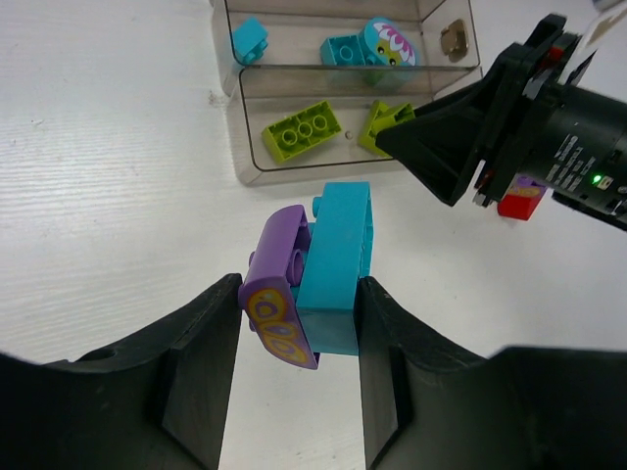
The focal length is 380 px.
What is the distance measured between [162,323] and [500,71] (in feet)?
0.643

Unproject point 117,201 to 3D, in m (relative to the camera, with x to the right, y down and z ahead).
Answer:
(-0.149, -0.031, 0.295)

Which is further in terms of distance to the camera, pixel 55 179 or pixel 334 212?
pixel 55 179

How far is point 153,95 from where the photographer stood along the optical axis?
1.011ft

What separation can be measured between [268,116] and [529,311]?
0.361 metres

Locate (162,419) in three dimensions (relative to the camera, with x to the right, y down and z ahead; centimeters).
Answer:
(-2.7, 3.2, 6.9)

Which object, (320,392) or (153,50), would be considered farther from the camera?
(320,392)

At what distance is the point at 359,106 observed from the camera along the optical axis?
37.2cm

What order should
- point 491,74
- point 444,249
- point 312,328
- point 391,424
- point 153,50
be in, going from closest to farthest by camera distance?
point 391,424
point 312,328
point 491,74
point 153,50
point 444,249

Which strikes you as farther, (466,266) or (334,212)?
(466,266)

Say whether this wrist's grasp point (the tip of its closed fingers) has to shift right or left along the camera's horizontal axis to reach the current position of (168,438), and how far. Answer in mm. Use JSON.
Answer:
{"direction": "left", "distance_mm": 22}

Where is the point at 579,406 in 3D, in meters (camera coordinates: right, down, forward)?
(0.023, 0.014, 0.032)

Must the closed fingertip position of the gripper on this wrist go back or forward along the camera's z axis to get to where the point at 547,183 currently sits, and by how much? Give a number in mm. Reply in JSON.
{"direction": "forward", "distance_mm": 72}

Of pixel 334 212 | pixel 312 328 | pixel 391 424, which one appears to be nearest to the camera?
pixel 391 424

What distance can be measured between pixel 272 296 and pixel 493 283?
370 millimetres

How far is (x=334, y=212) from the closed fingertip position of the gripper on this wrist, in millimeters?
32

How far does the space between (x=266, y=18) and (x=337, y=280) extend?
1.015 ft

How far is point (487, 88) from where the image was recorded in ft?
0.663

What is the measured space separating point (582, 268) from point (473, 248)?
175 millimetres

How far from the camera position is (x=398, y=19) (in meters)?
0.390

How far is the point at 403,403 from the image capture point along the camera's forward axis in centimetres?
7.0

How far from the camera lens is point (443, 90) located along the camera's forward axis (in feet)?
1.287

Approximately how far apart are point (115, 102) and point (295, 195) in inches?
6.41

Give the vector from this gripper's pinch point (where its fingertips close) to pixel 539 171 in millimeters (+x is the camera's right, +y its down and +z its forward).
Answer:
(137, -57, 67)

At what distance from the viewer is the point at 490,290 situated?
41.9cm

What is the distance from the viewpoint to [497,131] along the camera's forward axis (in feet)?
0.680

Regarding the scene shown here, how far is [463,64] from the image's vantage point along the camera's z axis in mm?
360
